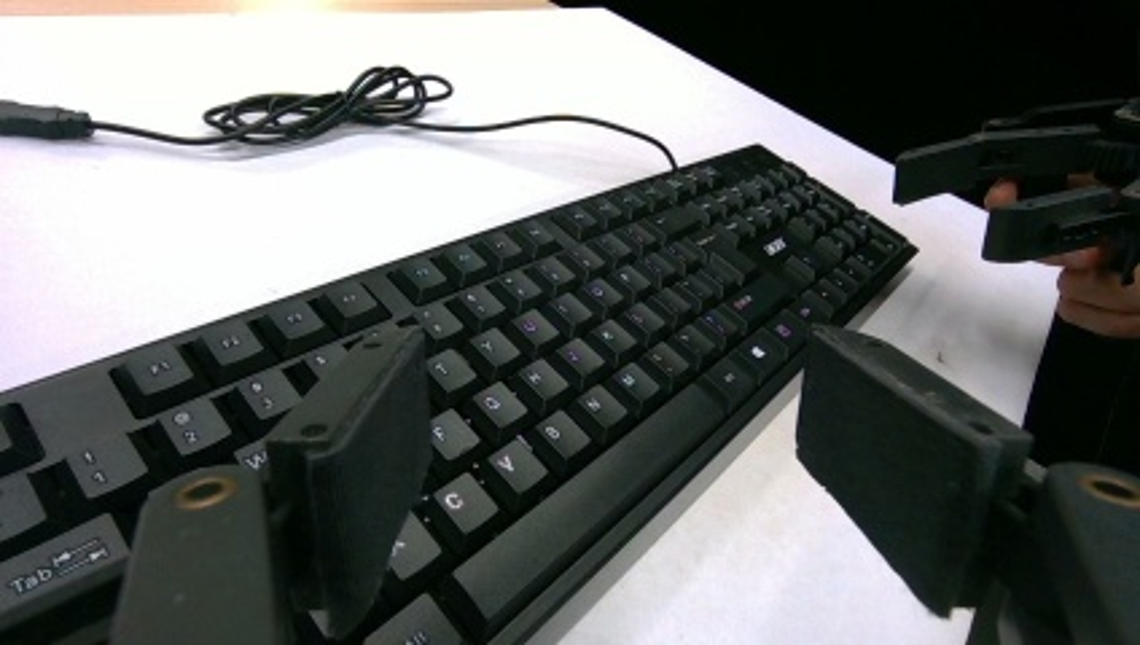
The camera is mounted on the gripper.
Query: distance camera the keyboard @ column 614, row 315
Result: around 0.233 m
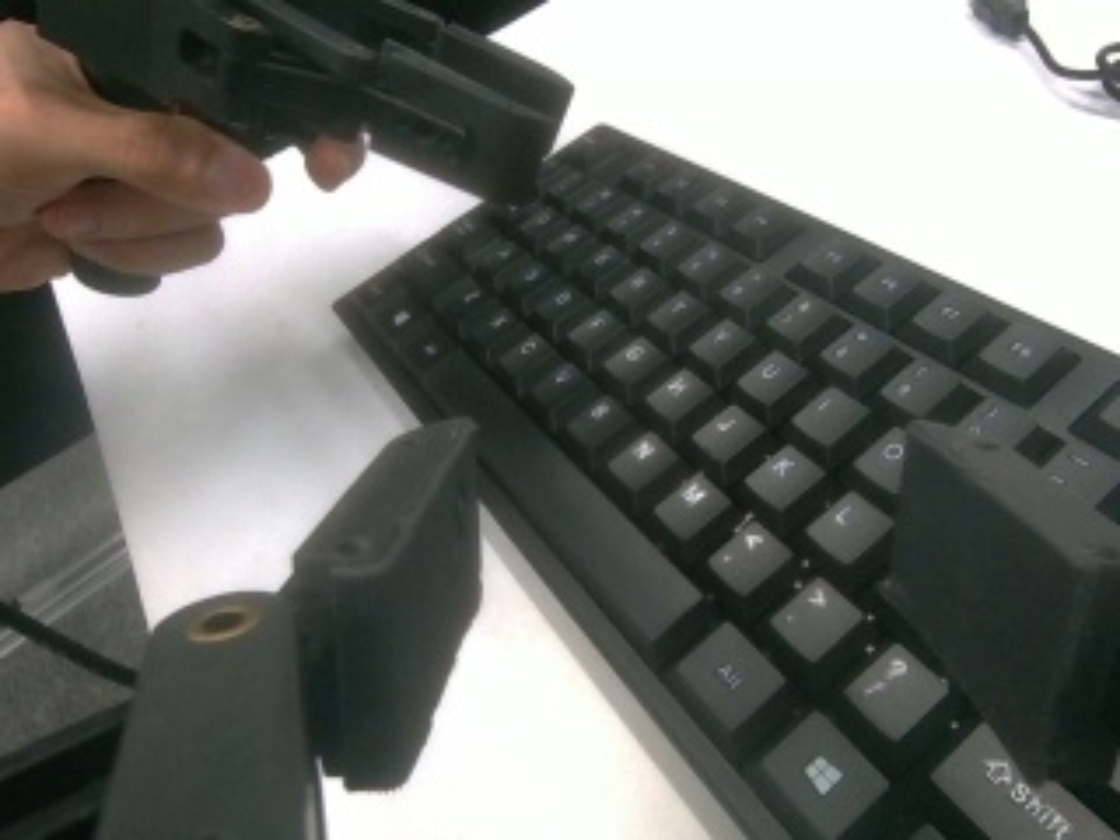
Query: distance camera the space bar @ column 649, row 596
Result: around 0.161 m
